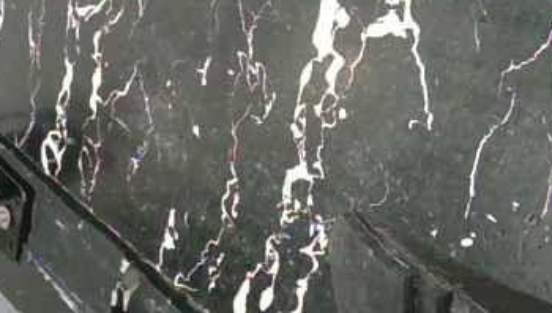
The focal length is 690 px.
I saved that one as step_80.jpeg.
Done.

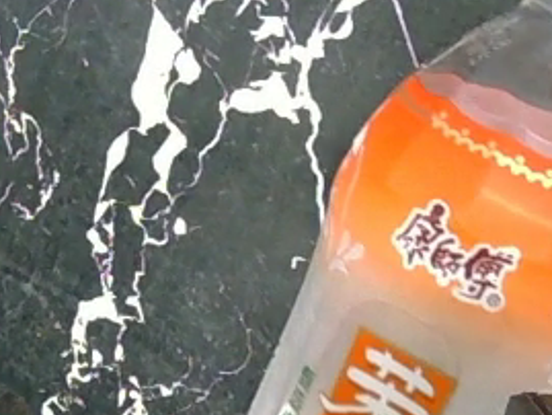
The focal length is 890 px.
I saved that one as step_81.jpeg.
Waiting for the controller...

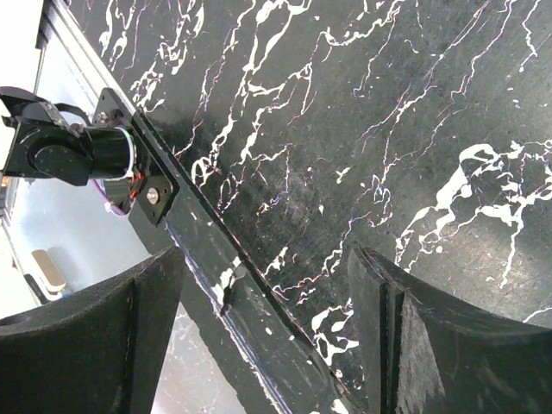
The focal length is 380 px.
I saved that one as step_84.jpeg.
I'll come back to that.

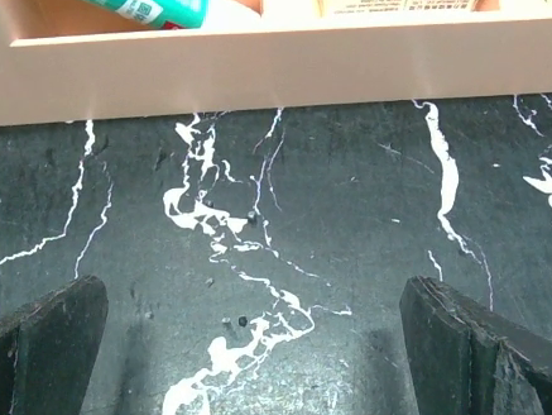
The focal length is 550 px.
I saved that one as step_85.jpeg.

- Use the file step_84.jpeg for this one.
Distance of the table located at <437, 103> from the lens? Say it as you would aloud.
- twenty-four centimetres
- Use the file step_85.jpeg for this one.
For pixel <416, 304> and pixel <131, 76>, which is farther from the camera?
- pixel <131, 76>
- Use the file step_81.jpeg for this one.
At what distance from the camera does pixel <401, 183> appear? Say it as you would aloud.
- sixteen centimetres
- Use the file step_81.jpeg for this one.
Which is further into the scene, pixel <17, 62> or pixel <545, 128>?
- pixel <17, 62>
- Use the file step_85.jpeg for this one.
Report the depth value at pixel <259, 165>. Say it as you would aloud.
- twenty centimetres
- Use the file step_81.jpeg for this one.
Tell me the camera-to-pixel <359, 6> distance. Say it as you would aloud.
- twenty-two centimetres
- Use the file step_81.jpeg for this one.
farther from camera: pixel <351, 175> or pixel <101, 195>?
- pixel <101, 195>
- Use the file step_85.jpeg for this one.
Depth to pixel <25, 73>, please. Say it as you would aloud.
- nineteen centimetres
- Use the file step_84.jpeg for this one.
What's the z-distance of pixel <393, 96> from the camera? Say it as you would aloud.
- twenty-six centimetres
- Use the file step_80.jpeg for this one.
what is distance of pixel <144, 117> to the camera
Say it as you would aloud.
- forty-one centimetres
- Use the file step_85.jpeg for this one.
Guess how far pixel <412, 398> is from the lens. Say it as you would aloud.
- seventeen centimetres
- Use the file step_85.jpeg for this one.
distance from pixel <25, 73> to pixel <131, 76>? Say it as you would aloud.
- three centimetres
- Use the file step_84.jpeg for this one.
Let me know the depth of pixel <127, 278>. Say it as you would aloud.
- eleven centimetres
